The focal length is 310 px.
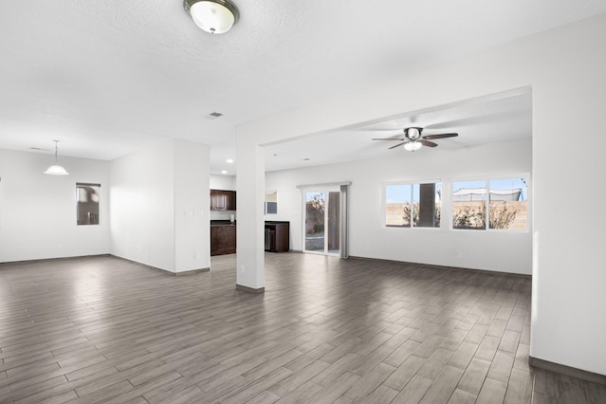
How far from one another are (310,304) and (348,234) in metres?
4.64

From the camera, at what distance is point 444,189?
710cm

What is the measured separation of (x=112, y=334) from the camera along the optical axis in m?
3.23

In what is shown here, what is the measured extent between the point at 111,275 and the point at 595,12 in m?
7.72

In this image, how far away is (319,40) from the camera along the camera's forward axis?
8.60ft

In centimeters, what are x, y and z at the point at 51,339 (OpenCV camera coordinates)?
(-254, 139, 308)

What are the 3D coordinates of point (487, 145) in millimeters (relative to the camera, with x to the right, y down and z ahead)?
(3924, -1197, 6496)

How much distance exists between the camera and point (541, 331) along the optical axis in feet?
8.23

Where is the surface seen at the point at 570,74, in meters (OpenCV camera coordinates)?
(2.12, -1.01, 2.42)

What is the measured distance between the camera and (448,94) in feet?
9.73

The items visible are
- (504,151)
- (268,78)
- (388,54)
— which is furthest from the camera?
(504,151)

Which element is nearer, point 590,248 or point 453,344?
point 590,248

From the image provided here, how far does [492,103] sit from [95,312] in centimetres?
583

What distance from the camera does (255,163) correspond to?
15.9ft

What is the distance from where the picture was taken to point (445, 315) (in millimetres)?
3836

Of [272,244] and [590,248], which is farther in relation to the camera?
[272,244]

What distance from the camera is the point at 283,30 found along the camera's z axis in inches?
97.9

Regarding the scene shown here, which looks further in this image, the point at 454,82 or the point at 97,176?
the point at 97,176

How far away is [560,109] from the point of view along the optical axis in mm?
2469

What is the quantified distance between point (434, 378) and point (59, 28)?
407 centimetres

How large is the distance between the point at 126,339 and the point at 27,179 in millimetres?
6902

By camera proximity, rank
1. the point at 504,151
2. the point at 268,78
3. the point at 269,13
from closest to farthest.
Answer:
the point at 269,13 → the point at 268,78 → the point at 504,151

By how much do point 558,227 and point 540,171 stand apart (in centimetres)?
48
